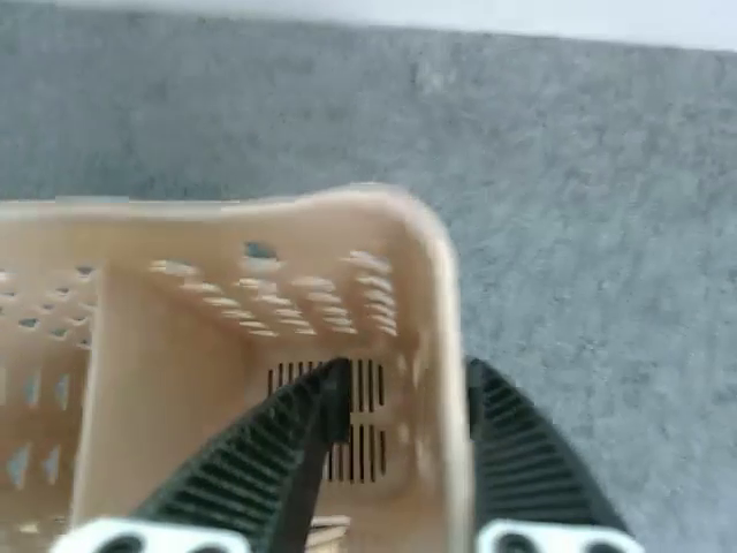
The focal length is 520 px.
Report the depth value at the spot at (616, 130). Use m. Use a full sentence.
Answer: From where the picture was taken, the spot at (616, 130) is about 0.288 meters away.
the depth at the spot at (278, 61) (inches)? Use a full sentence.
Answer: From where the picture was taken, the spot at (278, 61) is about 12.6 inches away.
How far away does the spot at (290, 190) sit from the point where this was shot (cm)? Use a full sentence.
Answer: In this image, the depth of the spot at (290, 190) is roughly 28.6 centimeters.
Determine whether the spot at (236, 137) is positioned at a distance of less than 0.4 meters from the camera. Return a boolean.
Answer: True
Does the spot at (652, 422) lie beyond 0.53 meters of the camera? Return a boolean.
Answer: False
